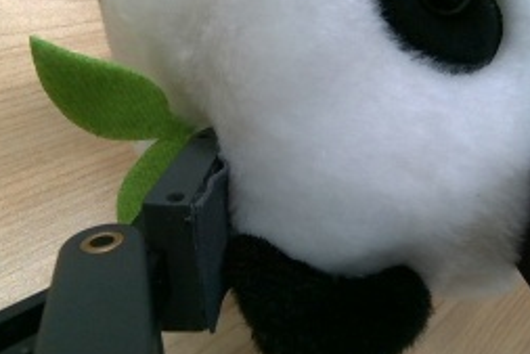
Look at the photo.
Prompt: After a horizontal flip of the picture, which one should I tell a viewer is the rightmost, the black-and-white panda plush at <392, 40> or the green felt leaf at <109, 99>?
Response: The green felt leaf

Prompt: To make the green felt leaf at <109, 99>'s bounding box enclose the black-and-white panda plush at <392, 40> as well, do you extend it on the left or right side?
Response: Right

